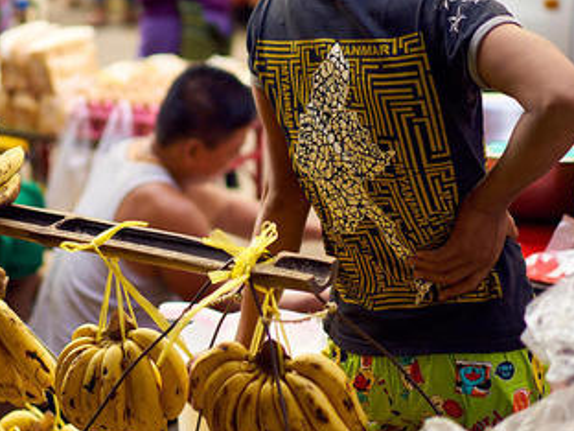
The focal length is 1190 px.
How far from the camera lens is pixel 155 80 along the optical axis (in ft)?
16.2

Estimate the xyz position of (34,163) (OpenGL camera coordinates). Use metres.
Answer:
(-1.09, 0.22, -5.07)

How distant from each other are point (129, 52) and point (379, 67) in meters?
7.79

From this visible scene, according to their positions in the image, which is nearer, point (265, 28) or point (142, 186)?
point (265, 28)

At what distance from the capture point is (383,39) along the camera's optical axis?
5.74 feet

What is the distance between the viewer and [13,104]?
5.06m

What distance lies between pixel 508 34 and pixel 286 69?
39 cm

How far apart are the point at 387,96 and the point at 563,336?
51 cm

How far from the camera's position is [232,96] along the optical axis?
3152 millimetres

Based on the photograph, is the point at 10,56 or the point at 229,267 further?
the point at 10,56

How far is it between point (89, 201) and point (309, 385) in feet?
5.73

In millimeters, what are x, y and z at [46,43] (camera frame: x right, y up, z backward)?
(-1014, 727, -4963)

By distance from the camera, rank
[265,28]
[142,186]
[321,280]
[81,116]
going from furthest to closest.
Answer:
[81,116] > [142,186] > [265,28] > [321,280]

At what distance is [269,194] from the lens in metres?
2.12

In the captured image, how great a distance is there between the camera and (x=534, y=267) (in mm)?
2780

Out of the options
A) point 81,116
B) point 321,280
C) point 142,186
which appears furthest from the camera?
point 81,116

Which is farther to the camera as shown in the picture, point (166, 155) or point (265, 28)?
point (166, 155)

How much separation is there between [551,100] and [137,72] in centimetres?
358

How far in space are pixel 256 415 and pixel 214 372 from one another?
0.09 meters

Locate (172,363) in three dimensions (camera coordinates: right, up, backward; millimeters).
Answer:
(-168, -216, -1753)

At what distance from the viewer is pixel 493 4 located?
66.7 inches

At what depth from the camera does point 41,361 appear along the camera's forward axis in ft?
6.26

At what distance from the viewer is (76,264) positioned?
10.2 feet
